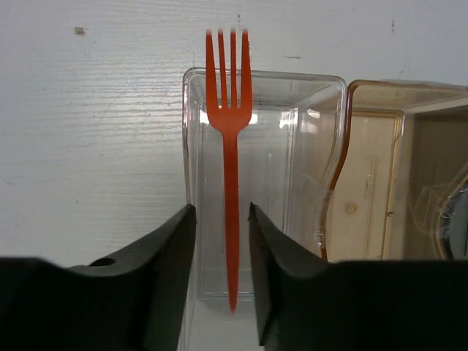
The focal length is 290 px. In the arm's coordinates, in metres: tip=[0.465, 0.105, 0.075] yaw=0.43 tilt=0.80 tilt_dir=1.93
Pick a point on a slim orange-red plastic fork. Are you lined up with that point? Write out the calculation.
Slim orange-red plastic fork: at (227, 118)
Going straight down, the gripper lands at: (220, 194)
Gap right in the picture: about 0.002 m
Gap up in the picture: about 0.047 m
Picture right, in the arm's axes = (cos(yaw), sin(yaw)) = (cos(0.43), sin(0.43)) = (0.909, 0.417)
Picture up, in the arm's axes = (-sin(yaw), cos(yaw)) = (-0.417, 0.909)
Move = gap right * picture right + gap up * picture up = 0.002 * (0.909, 0.417) + 0.047 * (-0.417, 0.909) = (-0.018, 0.044) m
New position = tip + move = (0.465, 0.105) + (-0.018, 0.044) = (0.447, 0.149) m
Length of the move = sqrt((-0.018)^2 + 0.044^2) = 0.048 m
Lined up (within 0.02 m)? 0.048 >= 0.02, so no
